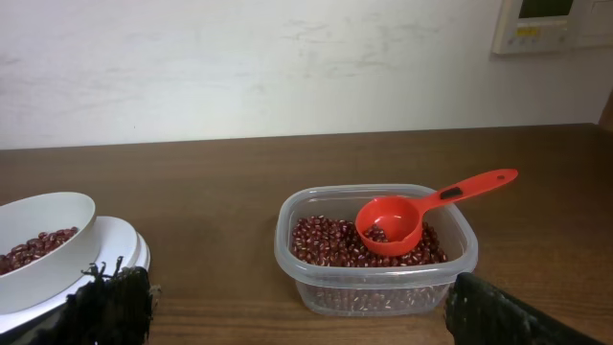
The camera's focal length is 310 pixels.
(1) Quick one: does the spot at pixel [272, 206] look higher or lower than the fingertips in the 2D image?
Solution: higher
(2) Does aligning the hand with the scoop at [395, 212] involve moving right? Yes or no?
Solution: yes
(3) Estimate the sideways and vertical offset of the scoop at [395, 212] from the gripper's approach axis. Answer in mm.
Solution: right: 88, then down: 91
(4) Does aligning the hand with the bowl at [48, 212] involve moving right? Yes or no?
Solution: no
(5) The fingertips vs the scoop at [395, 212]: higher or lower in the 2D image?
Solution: lower
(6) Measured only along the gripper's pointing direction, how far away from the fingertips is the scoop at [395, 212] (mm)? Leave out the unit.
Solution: 189
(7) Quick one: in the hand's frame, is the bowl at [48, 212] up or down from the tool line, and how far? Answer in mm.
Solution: down: 97
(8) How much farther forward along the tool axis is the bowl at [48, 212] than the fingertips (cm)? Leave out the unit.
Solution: 19.6
